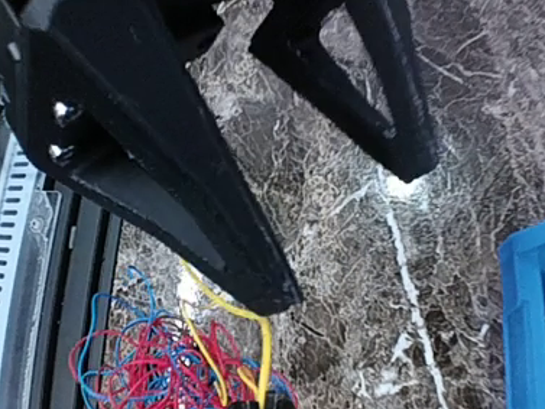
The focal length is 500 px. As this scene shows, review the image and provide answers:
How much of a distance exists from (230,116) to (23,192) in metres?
0.18

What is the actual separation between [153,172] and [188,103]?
0.053 ft

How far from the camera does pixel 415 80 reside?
121mm

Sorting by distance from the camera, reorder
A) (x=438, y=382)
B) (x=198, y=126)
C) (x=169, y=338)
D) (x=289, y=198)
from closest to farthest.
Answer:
(x=198, y=126) < (x=438, y=382) < (x=169, y=338) < (x=289, y=198)

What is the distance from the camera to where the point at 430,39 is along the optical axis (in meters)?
0.38

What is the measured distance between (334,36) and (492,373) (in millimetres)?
282

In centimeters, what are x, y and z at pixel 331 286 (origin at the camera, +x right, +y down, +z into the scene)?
(3.9, 5.4, 32.3)

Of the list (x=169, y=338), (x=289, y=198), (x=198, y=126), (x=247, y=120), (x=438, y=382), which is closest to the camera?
(x=198, y=126)

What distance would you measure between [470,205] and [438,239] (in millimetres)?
34

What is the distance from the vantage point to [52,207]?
369 millimetres

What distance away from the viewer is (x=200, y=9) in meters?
0.13

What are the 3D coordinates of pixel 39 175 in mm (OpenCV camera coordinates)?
(-194, -22, 382)

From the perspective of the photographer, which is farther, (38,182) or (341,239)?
(38,182)

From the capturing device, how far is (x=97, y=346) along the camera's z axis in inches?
13.04

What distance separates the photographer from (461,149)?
340 mm

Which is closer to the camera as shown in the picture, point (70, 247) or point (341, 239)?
point (341, 239)

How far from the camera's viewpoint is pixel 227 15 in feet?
1.35

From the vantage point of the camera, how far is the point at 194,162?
89 millimetres

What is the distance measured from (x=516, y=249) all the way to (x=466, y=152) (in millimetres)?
105

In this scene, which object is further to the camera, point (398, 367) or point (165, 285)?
point (165, 285)

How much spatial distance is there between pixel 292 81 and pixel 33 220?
0.960 feet

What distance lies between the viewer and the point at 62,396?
1.053 feet

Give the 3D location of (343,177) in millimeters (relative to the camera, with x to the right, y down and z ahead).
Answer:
(50, -19, 347)
